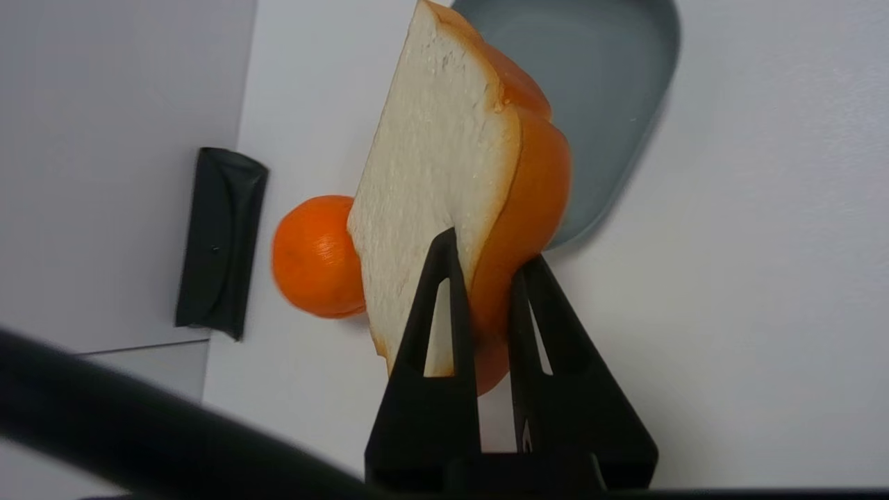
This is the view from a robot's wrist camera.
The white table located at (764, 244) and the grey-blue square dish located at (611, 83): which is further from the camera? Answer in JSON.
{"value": "grey-blue square dish"}
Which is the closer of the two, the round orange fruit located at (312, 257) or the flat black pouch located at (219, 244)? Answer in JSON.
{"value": "round orange fruit"}
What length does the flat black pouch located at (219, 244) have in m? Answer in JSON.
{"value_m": 0.167}
